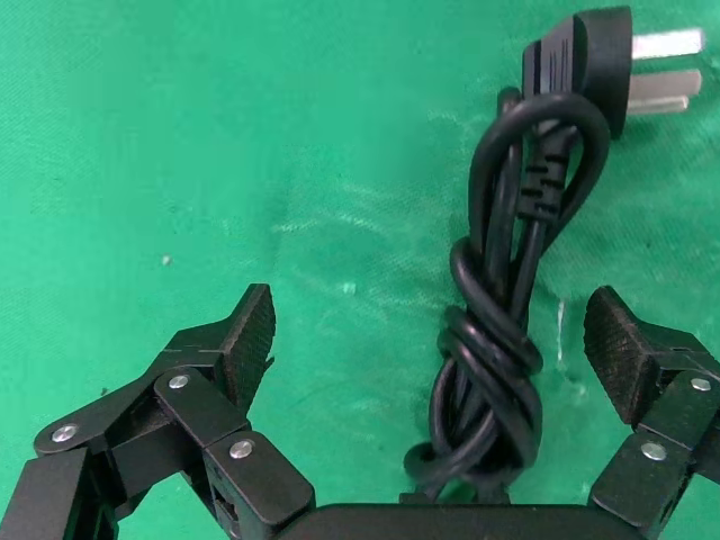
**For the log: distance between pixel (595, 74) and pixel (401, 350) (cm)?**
10.4 cm

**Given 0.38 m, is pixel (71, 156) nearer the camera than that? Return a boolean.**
true

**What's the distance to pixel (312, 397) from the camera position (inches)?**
7.3 in

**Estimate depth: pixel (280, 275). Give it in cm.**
18.2 cm

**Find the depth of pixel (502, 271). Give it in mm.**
139 mm

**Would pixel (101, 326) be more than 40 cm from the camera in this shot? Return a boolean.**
false

